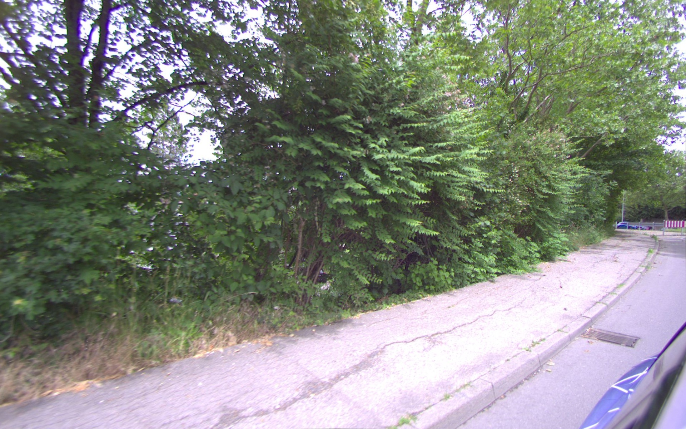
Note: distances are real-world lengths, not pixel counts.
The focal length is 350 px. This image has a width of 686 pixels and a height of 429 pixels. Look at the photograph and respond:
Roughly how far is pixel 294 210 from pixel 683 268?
10645 millimetres

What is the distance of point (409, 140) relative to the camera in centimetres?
510

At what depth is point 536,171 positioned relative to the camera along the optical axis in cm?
895

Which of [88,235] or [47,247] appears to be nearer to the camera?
[47,247]

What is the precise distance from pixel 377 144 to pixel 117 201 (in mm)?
3020

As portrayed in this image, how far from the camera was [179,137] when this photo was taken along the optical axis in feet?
25.9

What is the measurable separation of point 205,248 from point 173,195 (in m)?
0.69

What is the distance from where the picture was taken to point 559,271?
309 inches

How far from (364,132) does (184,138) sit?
5139 millimetres

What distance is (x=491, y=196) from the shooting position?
25.8 ft

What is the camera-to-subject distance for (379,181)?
4.64 m

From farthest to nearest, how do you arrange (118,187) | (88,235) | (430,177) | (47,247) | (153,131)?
(153,131) → (430,177) → (118,187) → (88,235) → (47,247)

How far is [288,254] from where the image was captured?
6.17 metres

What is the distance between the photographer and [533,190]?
9.03 metres

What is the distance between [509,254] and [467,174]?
373 centimetres

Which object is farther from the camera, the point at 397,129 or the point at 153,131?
the point at 153,131

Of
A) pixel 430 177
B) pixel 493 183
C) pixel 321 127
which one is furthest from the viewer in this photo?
pixel 493 183

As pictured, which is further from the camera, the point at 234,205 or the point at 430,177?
the point at 430,177

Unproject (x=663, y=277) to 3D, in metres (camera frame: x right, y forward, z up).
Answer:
(7.22, 7.88, -1.44)

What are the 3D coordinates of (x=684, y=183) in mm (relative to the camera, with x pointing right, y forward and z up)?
(48157, 49321, 3588)

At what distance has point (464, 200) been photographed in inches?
249

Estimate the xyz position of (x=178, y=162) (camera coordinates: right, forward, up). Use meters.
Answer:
(-1.83, 4.04, 0.52)

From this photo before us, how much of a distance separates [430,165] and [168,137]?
627cm
